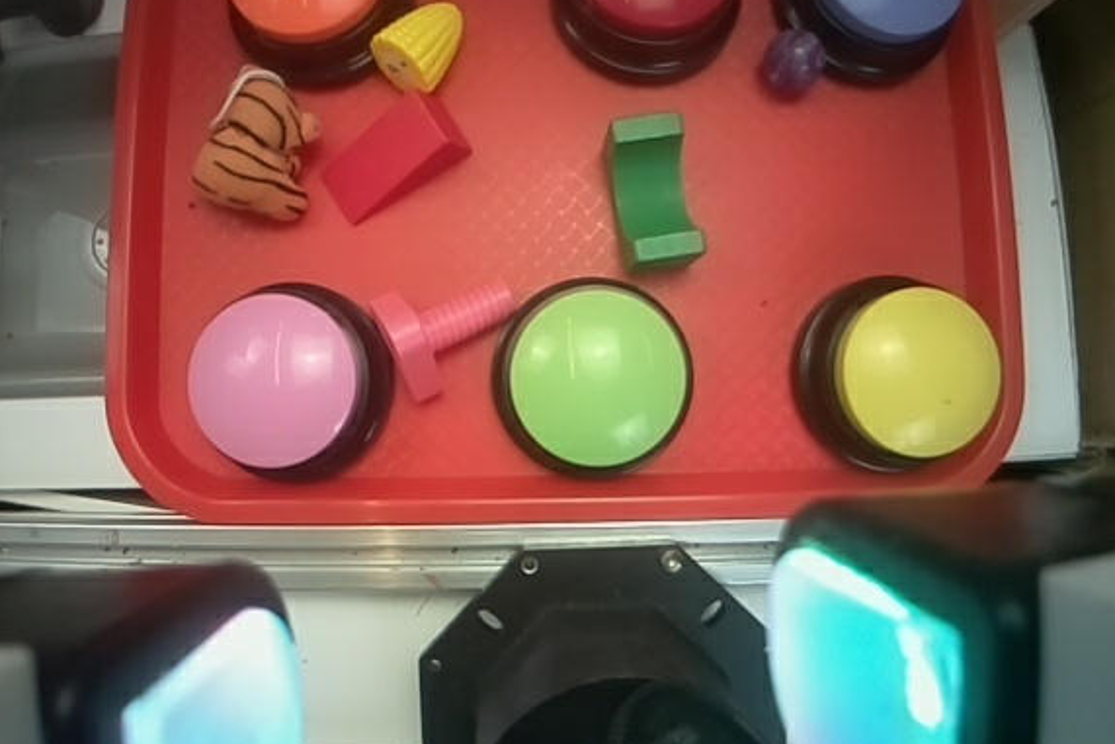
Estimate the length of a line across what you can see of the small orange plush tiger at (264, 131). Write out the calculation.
Physical span ≈ 5.9 cm
Edge pixels: (244, 209), (279, 77)
Span in the image = sqrt((279 - 244)^2 + (209 - 77)^2) = 137 px
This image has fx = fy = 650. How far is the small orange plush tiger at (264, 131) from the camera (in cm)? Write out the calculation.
Depth = focal length * physical span / span in the image = 650 * 5.9 / 137 = 28.0 cm
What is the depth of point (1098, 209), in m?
0.294
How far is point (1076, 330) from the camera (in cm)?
31.1
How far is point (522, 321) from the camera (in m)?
0.274
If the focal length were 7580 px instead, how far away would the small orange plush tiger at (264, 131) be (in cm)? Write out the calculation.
Depth = focal length * physical span / span in the image = 7580 * 5.9 / 137 = 326.4 cm
